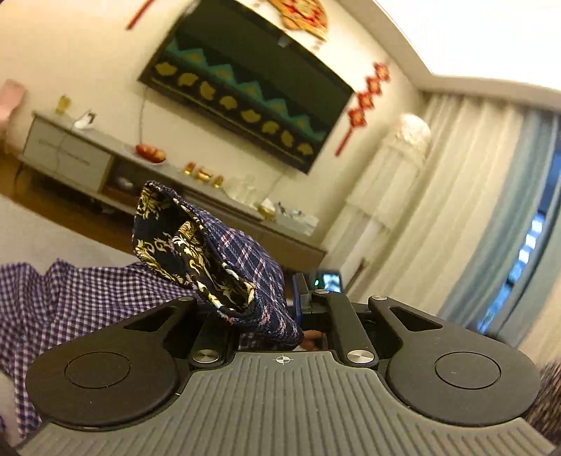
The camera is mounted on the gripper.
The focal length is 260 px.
I'm trying to tell which is farther from the camera, pixel (x=279, y=81) or pixel (x=100, y=182).
A) pixel (x=279, y=81)
B) pixel (x=100, y=182)
A)
Find the distance between pixel (x=201, y=203) and the camera.
A) 305 cm
B) 152 cm
B)
From the camera's point of view, which is nearer: pixel (x=236, y=141) or pixel (x=88, y=225)?
A) pixel (x=88, y=225)
B) pixel (x=236, y=141)
A)
Pixel (x=204, y=148): more than 100 cm from the lens or not?
A) No
B) Yes
B)
